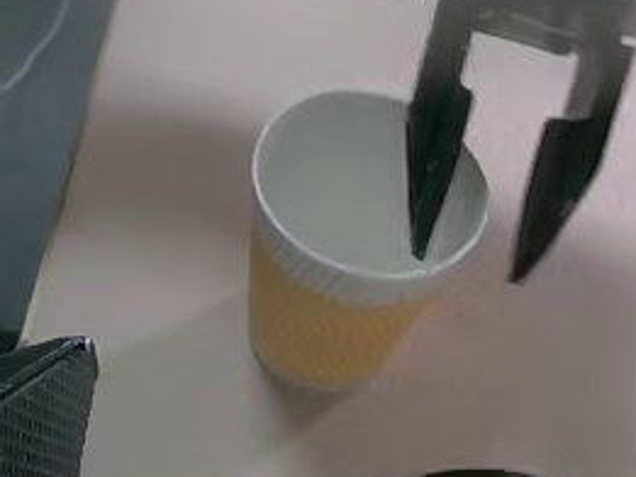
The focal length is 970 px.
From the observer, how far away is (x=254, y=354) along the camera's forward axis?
33.6cm

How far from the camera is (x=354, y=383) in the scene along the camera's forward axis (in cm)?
32.7

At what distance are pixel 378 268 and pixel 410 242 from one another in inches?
0.75

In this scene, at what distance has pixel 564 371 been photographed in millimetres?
353

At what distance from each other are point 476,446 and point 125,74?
0.21 m

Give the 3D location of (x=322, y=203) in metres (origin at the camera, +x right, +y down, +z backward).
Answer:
(0.002, -0.010, -0.298)

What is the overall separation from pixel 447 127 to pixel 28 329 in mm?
160

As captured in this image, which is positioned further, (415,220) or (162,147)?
(162,147)

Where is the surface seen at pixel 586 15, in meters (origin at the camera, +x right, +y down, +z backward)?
(0.069, -0.057, -0.249)

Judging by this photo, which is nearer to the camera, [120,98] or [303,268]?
[303,268]

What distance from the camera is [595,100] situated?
0.26 meters

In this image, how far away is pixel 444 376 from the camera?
34.4 cm

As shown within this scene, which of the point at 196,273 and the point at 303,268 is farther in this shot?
the point at 196,273

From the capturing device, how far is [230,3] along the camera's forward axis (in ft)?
1.48

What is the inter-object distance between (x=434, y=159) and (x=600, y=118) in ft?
0.15

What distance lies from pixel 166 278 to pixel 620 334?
0.17 m

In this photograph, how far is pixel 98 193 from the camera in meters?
0.37

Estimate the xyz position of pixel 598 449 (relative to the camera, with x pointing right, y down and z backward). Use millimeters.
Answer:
(99, 75, -336)

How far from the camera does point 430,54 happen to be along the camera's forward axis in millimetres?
264

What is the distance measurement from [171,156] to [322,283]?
14.2cm

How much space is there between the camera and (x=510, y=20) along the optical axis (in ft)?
0.84
